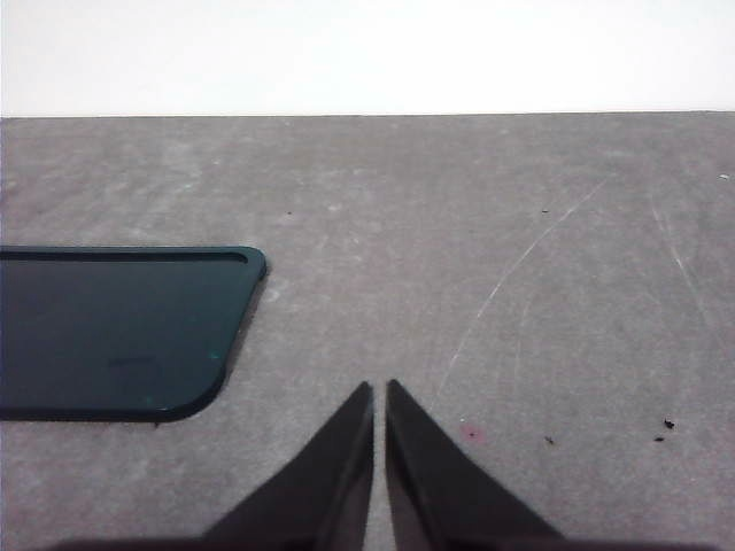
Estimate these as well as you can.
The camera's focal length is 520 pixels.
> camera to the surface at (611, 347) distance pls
0.304 meters
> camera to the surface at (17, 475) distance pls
0.238 meters
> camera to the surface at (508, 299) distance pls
0.345 meters
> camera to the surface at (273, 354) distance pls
0.303 meters
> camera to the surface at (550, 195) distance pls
0.475 meters
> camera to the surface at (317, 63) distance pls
0.649 meters
